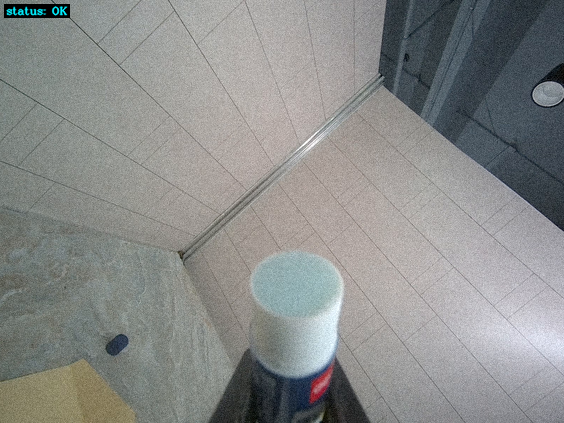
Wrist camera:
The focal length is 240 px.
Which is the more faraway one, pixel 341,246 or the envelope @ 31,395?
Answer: Pixel 341,246.
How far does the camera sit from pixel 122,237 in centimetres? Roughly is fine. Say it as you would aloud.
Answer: Sixty-nine centimetres.
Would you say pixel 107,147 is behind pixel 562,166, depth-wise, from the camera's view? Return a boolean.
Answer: False
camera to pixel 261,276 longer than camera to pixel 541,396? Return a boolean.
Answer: False
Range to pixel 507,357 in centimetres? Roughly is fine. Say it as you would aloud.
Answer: Fifty-six centimetres.
